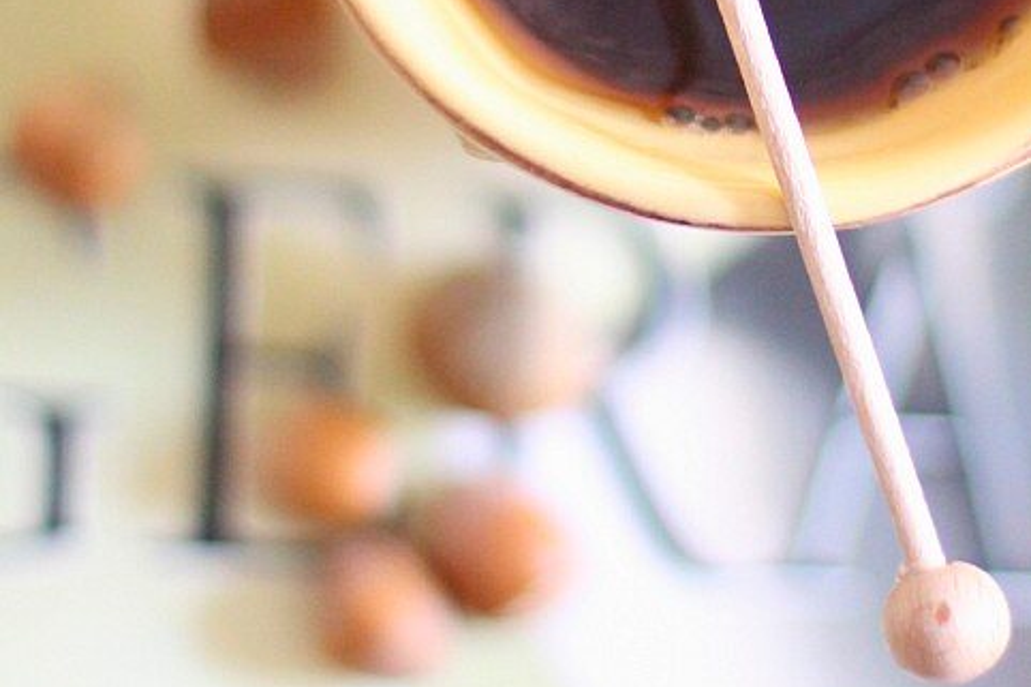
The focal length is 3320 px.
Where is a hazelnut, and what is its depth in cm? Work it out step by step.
Location: (505, 341)
Opposite edges: (413, 313), (602, 373)
Size in pixels = √((602 − 413)² + (373 − 313)²) = 198 px
True size ≈ 1.9 cm
Distance from the camera = focal length × true size ÷ size in pixels = 3320 × 1.9 ÷ 198 = 31.9 cm
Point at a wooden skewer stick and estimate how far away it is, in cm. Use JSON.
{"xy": [929, 587], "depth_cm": 27.6}
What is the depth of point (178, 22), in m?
0.325
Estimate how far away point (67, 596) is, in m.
0.324
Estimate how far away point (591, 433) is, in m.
0.325
